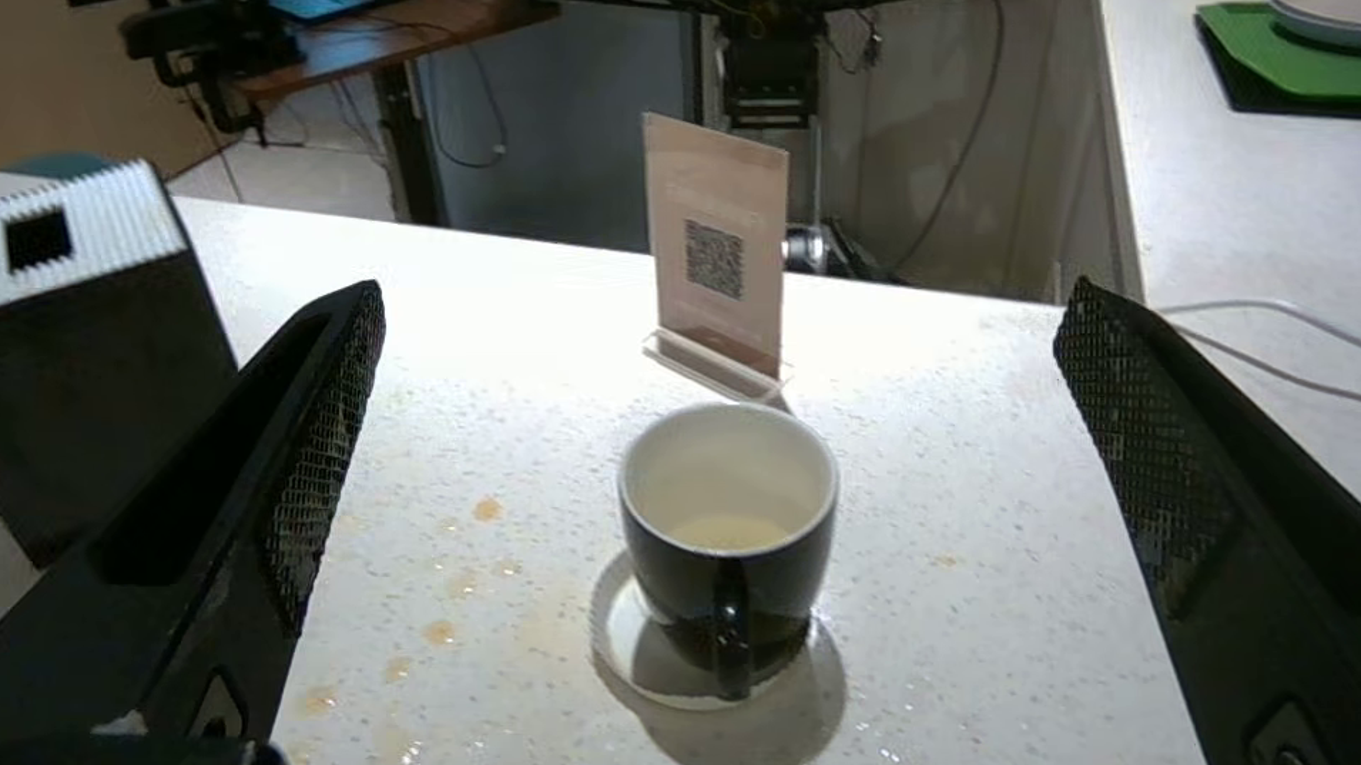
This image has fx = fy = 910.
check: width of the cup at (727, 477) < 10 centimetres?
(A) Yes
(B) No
A

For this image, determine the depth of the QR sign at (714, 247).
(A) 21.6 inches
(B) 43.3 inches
A

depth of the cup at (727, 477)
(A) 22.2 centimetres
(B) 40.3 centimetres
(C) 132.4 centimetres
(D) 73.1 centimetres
B

